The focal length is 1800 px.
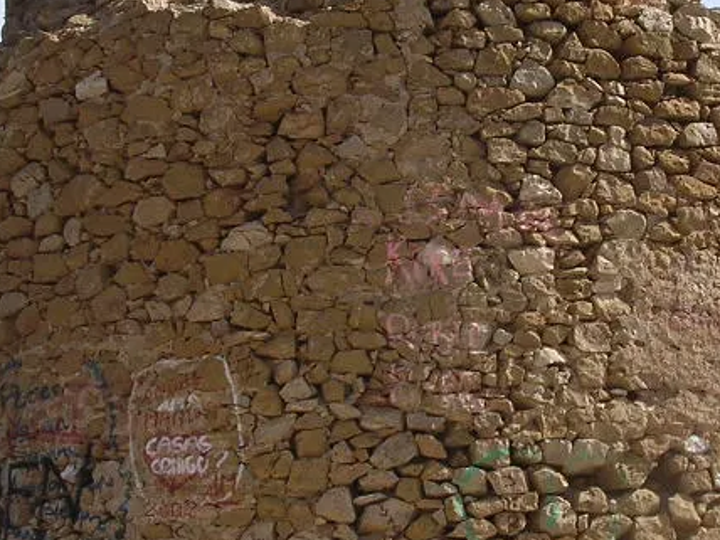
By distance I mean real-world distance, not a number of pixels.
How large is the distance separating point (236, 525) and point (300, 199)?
1.88 metres

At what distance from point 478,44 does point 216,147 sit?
1.64 m

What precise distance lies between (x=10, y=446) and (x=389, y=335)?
259 centimetres

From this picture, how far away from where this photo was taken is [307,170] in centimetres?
1032

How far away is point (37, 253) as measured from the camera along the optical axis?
11080 mm

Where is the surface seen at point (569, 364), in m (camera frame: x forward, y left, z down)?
(9.98, -1.16, 0.52)

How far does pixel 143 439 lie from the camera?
1037 centimetres

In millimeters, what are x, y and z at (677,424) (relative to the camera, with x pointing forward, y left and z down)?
(10111, -1787, 872)

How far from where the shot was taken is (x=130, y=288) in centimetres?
1060

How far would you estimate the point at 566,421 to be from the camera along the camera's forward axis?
9.90 metres

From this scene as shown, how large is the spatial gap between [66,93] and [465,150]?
8.59 feet

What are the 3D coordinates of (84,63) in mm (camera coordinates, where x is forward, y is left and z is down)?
(11074, 1674, -1262)

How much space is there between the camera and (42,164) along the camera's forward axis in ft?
36.8

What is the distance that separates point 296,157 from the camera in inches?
408

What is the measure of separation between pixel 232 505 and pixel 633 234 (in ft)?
8.97

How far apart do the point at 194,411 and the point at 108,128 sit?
1843mm

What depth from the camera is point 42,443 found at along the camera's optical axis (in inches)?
425

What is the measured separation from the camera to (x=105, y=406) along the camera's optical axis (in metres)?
10.6
